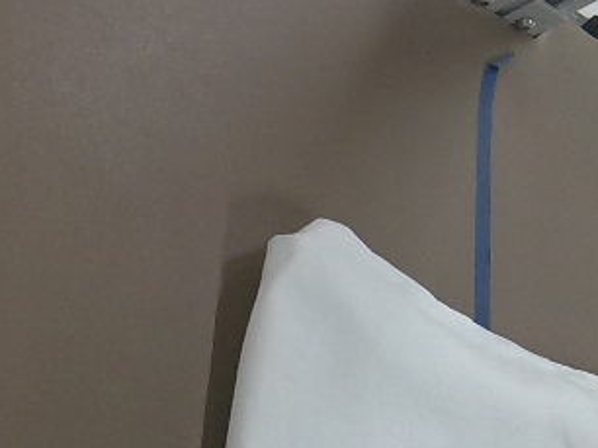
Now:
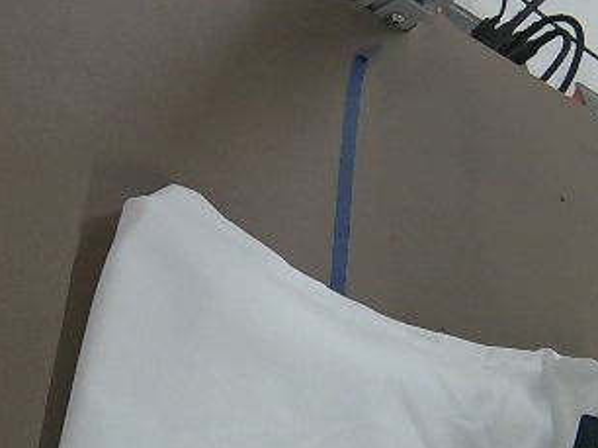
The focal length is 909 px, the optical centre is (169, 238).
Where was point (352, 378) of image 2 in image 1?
[509, 420]
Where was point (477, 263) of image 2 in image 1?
out of view
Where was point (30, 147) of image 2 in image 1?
[168, 183]
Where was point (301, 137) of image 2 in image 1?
[438, 157]
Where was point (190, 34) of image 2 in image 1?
[321, 50]
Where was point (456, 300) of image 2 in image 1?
out of view
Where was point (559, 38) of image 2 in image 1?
out of view
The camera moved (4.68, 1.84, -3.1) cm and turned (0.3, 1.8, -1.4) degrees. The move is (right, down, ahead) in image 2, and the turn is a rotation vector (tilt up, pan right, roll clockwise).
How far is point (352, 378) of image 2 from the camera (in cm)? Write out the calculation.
Match in image 1: (509, 420)
Lens distortion: small
Without the rotation = (509, 420) rotated by (-0.3, -1.8, 1.4) degrees = (473, 431)
Disparity in x = 473 - 352 = 121 px
Pixels from centre = 473 - 169 = 304 px
Depth = (focal length · move right - pixels from centre · move ahead) / disparity = (909 · 4.68 - 304 · (-3.1)) / 121 = (4254.12 - (-942.4)) / 121 = 5196.52 / 121 = 42.9 cm
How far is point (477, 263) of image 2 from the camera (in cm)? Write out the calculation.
Match in image 1: out of view, so can't triangulate
Depth by eye ≈ 52.2 cm
